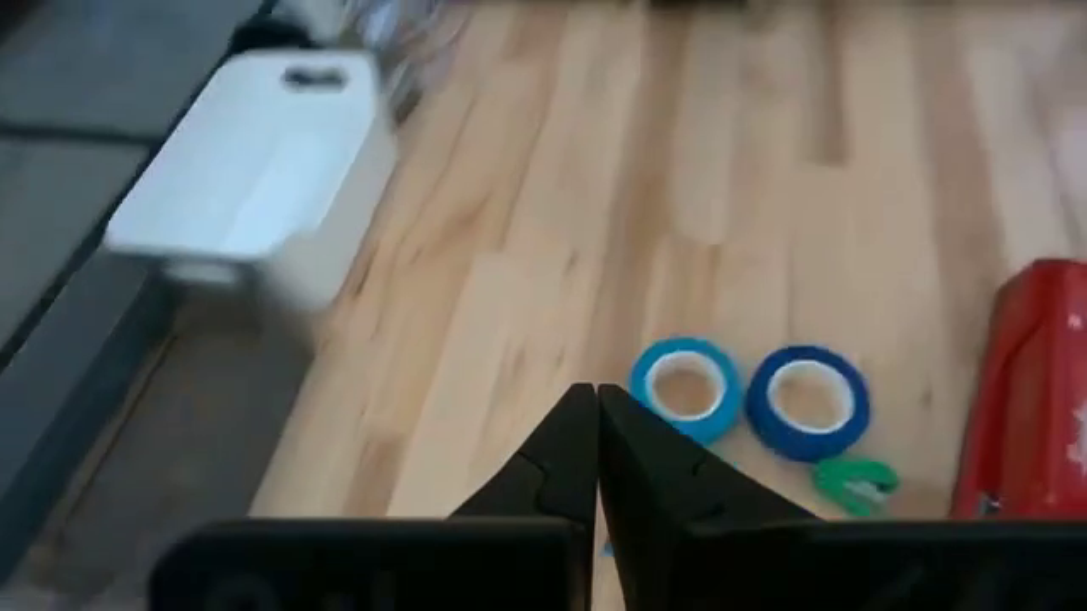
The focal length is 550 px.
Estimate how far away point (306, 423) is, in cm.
36.1
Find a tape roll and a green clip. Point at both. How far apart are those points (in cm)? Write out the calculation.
Tape roll: pixel (681, 353), depth ~ 32.3 cm
Green clip: pixel (855, 481), depth ~ 28.4 cm
Difference across the image ~ 10.3 cm
Depth difference = 32.3 - 28.4 = 3.9 cm
Distance = sqrt(difference across the image**2 + depth difference**2) = sqrt(10.3**2 + 3.9**2) = 11.0 cm
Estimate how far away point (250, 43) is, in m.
0.48
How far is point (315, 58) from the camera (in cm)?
43.6
